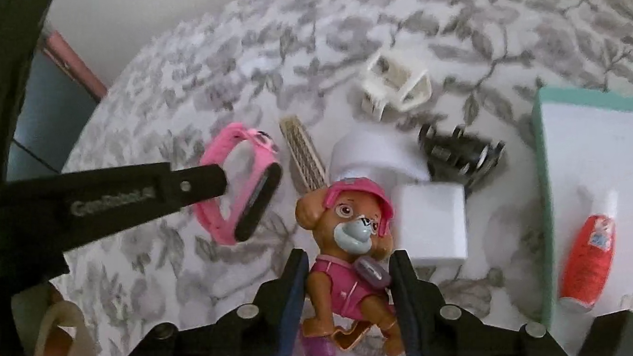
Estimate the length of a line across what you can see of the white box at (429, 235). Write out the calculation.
Actual size ≈ 4.5 cm
Endpoints: (427, 182), (431, 267)
Size in pixels = sqrt((431 - 427)^2 + (267 - 182)^2) = 85 px
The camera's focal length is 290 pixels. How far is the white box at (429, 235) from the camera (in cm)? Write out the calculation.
Distance = focal length * actual size / size in pixels = 290 * 4.5 / 85 = 15.4 cm
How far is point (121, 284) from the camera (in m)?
0.23
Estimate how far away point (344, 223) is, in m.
0.12
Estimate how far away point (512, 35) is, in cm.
21.2
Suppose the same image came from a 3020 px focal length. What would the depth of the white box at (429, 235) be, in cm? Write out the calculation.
Distance = focal length * actual size / size in pixels = 3020 * 4.5 / 85 = 159.9 cm
